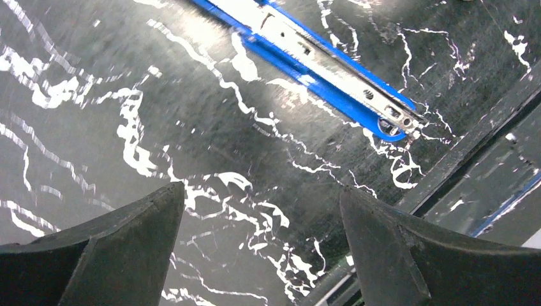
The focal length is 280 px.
distance camera to pixel (238,75):
0.200 m
viewer distance to pixel (133,104):
0.197 m
camera range to pixel (464,202):
0.271 m
range to pixel (503,118):
0.245 m
closer to camera (pixel (125,129) vs pixel (157,270)):
pixel (157,270)
